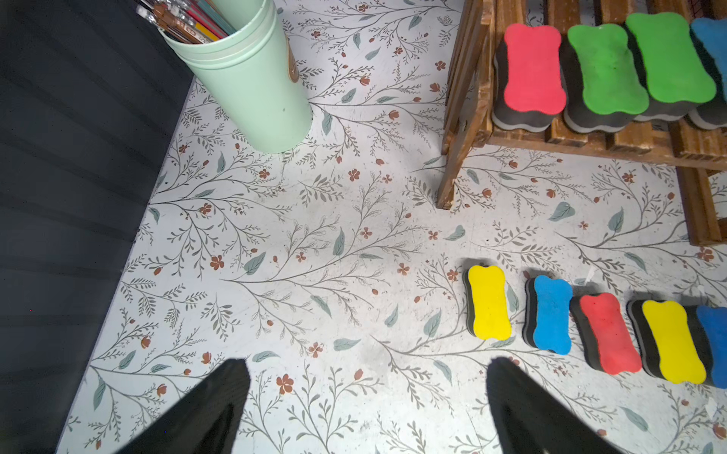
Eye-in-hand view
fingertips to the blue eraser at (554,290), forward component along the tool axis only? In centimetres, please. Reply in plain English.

To be level with the blue eraser at (554,290), the gripper must still advance 14.8 cm.

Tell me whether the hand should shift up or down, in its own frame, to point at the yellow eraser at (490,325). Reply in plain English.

To aim directly at the yellow eraser at (490,325), the end effector must shift, in its own frame, down.

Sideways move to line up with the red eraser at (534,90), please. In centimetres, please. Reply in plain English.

To line the gripper up with the red eraser at (534,90), it needs to move 10.9 cm to the right.

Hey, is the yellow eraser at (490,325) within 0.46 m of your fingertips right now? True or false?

True

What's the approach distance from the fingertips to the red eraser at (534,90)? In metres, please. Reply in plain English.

For the fingertips to be even with the red eraser at (534,90), the arm must advance 0.119 m.

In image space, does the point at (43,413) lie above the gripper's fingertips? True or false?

False.

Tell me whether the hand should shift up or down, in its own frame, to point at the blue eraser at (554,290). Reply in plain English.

For pointing at the blue eraser at (554,290), the required vertical shift in the tool frame is down.

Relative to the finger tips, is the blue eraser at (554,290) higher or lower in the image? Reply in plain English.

The blue eraser at (554,290) is higher in the image.

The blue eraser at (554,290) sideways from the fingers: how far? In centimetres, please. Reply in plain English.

The left-right offset of the blue eraser at (554,290) with respect to the end effector is 20.1 cm to the right.

